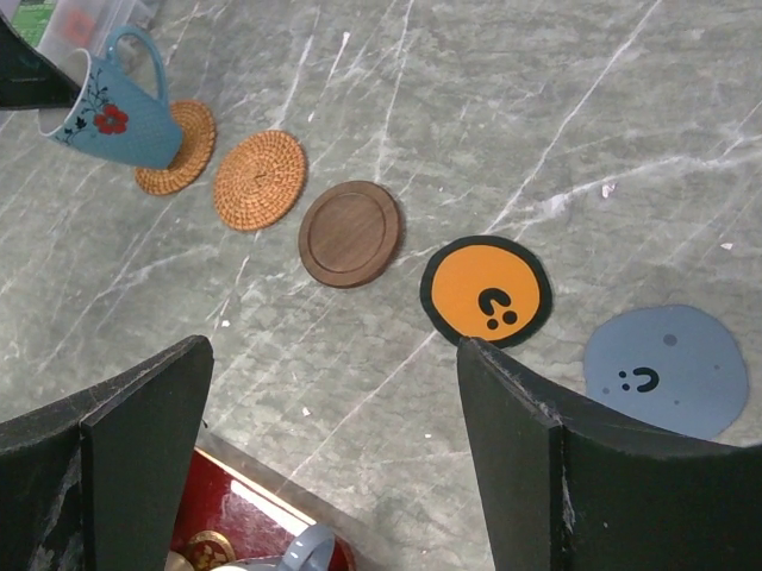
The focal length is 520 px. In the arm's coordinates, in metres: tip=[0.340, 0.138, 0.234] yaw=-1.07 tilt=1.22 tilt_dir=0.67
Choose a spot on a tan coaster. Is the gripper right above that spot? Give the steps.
Tan coaster: pixel (261, 171)
Spot straight below the gripper: (490, 406)
Gap right in the image: about -0.187 m
Gap up in the image: about 0.215 m
Image right, in the arm's axes = (cos(yaw), sin(yaw)) = (cos(-1.07), sin(-1.07)) = (0.480, -0.877)
Image up, in the arm's axes = (-sin(yaw), cos(yaw)) = (0.877, 0.480)
Move = gap right * image right + gap up * image up = -0.187 * (0.480, -0.877) + 0.215 * (0.877, 0.480) = (0.099, 0.267) m
Target = tip + move = (0.340, 0.138) + (0.099, 0.267) = (0.439, 0.405) m
Distance to move = sqrt(0.099^2 + 0.267^2) = 0.285 m
Lined up (within 0.02 m)? 0.285 >= 0.02, so no
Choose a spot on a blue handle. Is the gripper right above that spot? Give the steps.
Blue handle: pixel (127, 30)
Spot straight below the gripper: (490, 406)
Gap right in the image: about -0.262 m
Gap up in the image: about 0.320 m
Image right, in the arm's axes = (cos(yaw), sin(yaw)) = (cos(-1.07), sin(-1.07)) = (0.480, -0.877)
Image up, in the arm's axes = (-sin(yaw), cos(yaw)) = (0.877, 0.480)
Move = gap right * image right + gap up * image up = -0.262 * (0.480, -0.877) + 0.320 * (0.877, 0.480) = (0.155, 0.383) m
Target = tip + move = (0.340, 0.138) + (0.155, 0.383) = (0.495, 0.521) m
Distance to move = sqrt(0.155^2 + 0.383^2) = 0.413 m
Lined up (within 0.02 m)? 0.413 >= 0.02, so no
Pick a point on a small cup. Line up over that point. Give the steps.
Small cup: pixel (118, 125)
Spot straight below the gripper: (490, 406)
Gap right in the image: about -0.277 m
Gap up in the image: about 0.238 m
Image right, in the arm's axes = (cos(yaw), sin(yaw)) = (cos(-1.07), sin(-1.07)) = (0.480, -0.877)
Image up, in the arm's axes = (-sin(yaw), cos(yaw)) = (0.877, 0.480)
Move = gap right * image right + gap up * image up = -0.277 * (0.480, -0.877) + 0.238 * (0.877, 0.480) = (0.076, 0.357) m
Target = tip + move = (0.340, 0.138) + (0.076, 0.357) = (0.416, 0.495) m
Distance to move = sqrt(0.076^2 + 0.357^2) = 0.365 m
Lined up already (within 0.02 m)? 0.365 >= 0.02, so no
